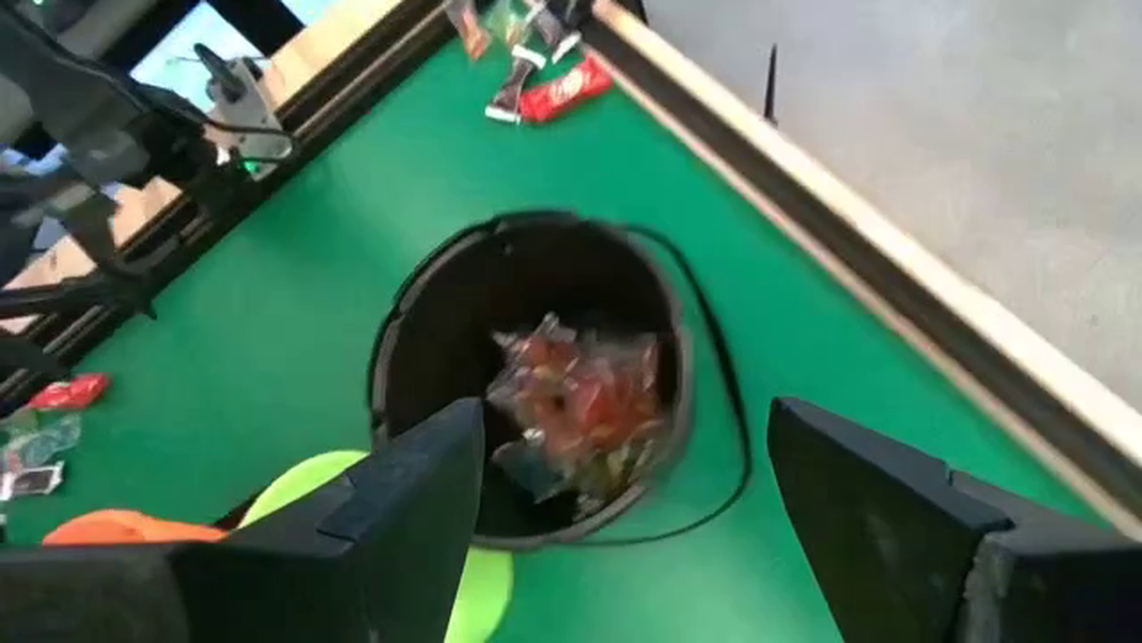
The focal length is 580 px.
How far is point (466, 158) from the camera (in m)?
0.530
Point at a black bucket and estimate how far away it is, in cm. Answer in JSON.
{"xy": [532, 265], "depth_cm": 36.0}
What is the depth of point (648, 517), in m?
0.379
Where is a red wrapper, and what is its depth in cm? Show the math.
Position in the image: (545, 100)
Edges: (521, 115), (604, 70)
Apparent span = sqrt((604 - 521)^2 + (115 - 70)^2) = 94 px
Physical span ≈ 8.1 cm
Distance from the camera = focal length * physical span / apparent span = 580 * 8.1 / 94 = 50.0 cm
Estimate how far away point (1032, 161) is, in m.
1.207
